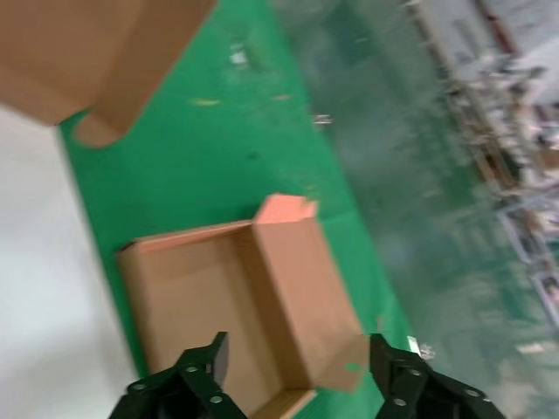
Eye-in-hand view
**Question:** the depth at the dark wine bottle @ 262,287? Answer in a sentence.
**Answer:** I can't find the dark wine bottle in this picture.

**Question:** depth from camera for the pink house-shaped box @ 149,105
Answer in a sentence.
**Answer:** I can't answer that: there isn't a pink house-shaped box in the photo.

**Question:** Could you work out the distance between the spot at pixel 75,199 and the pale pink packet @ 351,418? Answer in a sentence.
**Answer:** This photo doesn't show any pale pink packet.

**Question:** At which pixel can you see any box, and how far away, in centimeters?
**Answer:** 218,298, 44.5 cm

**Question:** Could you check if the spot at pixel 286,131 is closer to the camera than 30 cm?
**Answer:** No.

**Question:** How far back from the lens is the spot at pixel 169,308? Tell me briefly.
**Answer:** Looks like 38.9 cm.

